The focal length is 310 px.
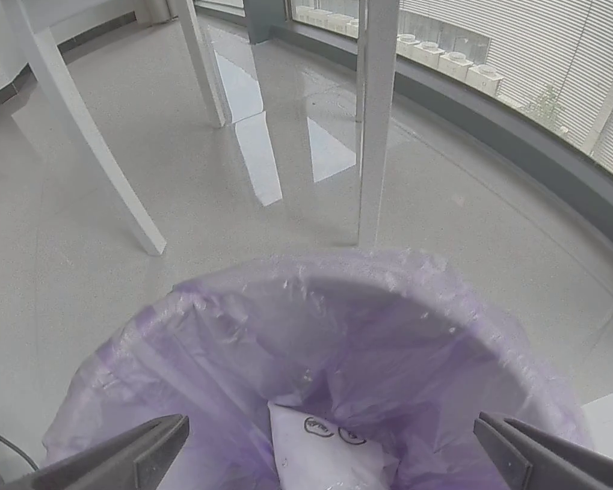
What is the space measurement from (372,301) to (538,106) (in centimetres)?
61.8

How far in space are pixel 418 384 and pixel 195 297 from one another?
0.392 feet

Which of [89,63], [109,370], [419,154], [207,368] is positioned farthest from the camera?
[89,63]

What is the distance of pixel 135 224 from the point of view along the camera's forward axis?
1.361ft

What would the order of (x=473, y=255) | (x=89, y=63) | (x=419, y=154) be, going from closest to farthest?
(x=473, y=255) → (x=419, y=154) → (x=89, y=63)

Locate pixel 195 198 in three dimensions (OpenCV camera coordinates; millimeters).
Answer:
(-200, -85, 545)

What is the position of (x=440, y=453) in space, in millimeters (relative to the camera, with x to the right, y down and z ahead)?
(72, 113, 139)

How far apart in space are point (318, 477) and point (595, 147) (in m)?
0.655

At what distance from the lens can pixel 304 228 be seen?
0.474m

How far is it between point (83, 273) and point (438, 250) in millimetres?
571

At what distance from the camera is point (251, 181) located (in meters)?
0.555

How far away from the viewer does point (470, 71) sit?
588mm

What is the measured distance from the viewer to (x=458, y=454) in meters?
0.128

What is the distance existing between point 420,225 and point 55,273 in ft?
2.076

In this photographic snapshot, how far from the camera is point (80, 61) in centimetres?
154.6

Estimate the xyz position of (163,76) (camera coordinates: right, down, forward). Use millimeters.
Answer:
(-511, -603, 994)

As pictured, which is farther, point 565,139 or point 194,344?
point 565,139

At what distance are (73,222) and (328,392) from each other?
24.77 inches

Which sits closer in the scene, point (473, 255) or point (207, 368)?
point (207, 368)

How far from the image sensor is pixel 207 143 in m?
0.655

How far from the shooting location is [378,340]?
0.486 ft

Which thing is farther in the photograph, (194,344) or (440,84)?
(440,84)

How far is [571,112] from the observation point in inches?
16.87
